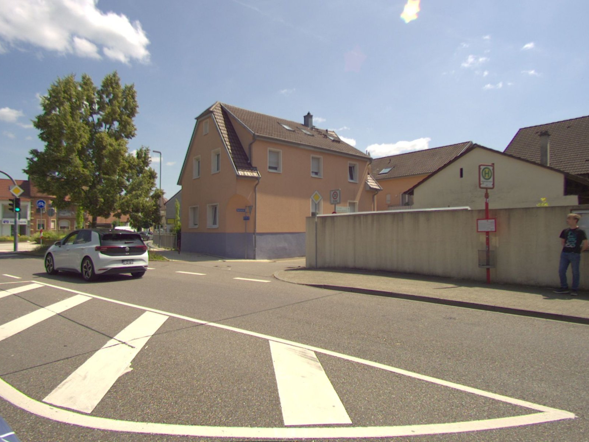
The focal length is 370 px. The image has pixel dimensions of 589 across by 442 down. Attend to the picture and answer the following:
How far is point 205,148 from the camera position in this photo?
76.2 ft

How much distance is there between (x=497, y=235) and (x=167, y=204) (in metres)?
62.9

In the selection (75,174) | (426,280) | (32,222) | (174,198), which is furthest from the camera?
(174,198)

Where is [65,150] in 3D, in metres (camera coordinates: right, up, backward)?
(-12.74, 3.82, -19.54)

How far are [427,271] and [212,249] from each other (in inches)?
561

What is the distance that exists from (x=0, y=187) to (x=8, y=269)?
172 ft

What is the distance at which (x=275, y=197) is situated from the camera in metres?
22.2

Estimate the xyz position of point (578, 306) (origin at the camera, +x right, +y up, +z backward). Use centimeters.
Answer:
(543, -160, -747)

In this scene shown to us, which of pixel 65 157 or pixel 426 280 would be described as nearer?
pixel 426 280

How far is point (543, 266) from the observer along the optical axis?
928cm

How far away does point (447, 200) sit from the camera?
64.6 feet

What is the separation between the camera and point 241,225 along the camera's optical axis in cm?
2109

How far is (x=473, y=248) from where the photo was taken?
10393 mm

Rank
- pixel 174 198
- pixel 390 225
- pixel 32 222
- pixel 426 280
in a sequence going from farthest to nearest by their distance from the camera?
pixel 174 198 → pixel 32 222 → pixel 390 225 → pixel 426 280

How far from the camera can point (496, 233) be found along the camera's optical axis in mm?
9775

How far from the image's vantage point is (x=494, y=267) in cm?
998

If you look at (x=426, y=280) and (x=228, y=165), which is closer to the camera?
(x=426, y=280)

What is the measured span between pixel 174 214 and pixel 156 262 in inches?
2307

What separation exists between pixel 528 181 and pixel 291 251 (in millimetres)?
12618

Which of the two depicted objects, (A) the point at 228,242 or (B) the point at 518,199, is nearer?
(B) the point at 518,199

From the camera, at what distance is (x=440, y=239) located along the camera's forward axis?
11.0 metres

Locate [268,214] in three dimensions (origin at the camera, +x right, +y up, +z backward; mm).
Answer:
(-1584, 385, -21825)

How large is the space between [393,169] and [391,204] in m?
4.03
